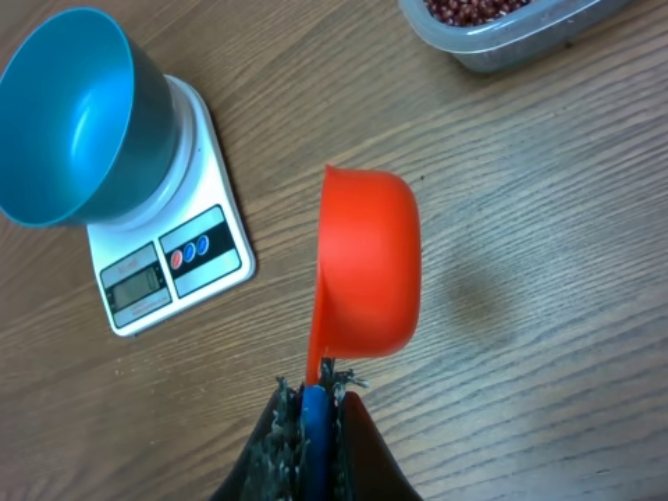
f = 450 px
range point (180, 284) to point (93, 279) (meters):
0.126
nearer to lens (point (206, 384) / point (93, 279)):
point (206, 384)
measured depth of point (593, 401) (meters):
0.255
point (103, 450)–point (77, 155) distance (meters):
0.265
